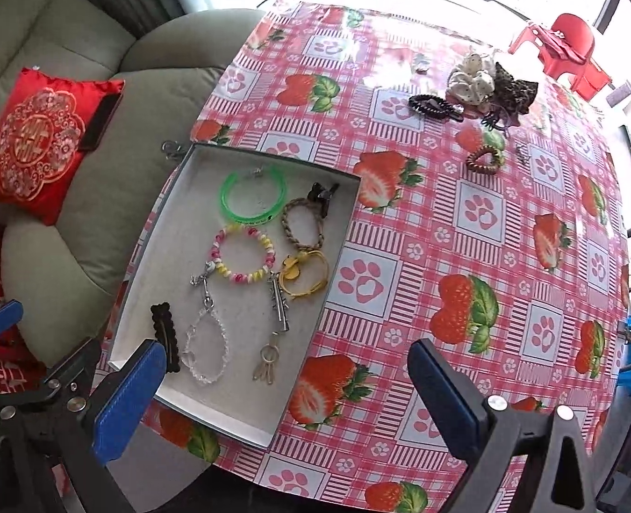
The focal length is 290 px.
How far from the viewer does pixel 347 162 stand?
0.334m

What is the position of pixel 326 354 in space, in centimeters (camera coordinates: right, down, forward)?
(1.3, 10.0, 28.3)

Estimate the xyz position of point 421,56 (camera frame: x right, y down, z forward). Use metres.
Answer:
(0.191, -0.339, 0.382)

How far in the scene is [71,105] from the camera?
0.453 meters

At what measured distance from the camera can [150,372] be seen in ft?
0.306

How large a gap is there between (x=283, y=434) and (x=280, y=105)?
413 mm

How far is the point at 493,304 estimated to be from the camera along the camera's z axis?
28.4 centimetres

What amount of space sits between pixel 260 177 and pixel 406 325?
234 mm

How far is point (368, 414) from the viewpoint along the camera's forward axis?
0.872ft

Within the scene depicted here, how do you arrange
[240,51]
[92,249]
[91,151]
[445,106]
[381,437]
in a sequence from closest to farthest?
[381,437], [445,106], [240,51], [92,249], [91,151]

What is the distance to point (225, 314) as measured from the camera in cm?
29.2

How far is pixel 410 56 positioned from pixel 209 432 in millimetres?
616

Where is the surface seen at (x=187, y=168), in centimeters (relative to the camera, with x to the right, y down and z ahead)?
(-15.6, -11.1, 31.9)

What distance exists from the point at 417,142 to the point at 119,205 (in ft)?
1.702

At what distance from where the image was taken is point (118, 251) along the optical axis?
0.449 meters

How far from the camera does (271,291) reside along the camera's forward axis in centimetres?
29.4

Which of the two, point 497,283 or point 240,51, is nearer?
point 497,283

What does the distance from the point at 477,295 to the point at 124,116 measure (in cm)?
74.2

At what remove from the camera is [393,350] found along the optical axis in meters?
0.280

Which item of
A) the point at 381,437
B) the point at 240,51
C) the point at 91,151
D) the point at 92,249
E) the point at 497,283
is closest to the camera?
the point at 381,437

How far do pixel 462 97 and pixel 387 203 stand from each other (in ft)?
0.740

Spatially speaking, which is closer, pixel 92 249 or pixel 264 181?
pixel 264 181

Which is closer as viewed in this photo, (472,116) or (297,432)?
(297,432)
